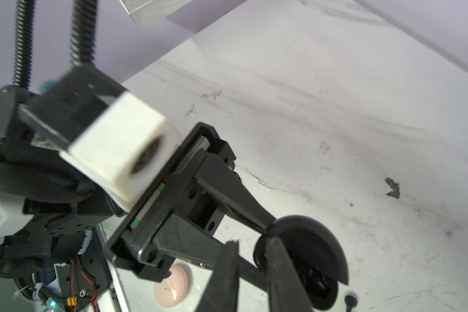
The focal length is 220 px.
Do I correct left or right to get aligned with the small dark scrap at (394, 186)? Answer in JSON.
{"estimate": "right"}
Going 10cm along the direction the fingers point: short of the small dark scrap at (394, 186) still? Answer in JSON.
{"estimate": true}
